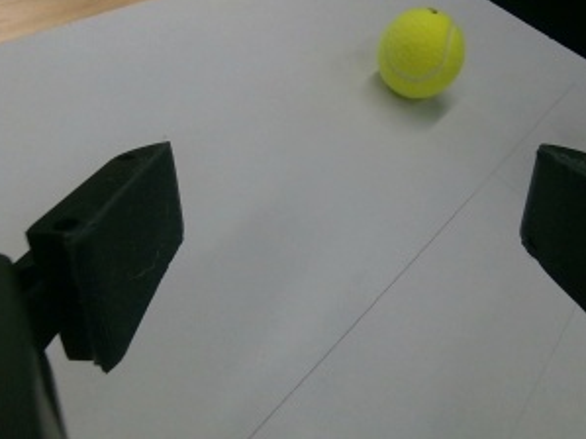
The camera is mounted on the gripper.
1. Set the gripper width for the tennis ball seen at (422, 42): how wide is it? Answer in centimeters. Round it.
roughly 6 centimeters
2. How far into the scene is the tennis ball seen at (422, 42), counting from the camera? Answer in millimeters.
roughly 302 millimeters
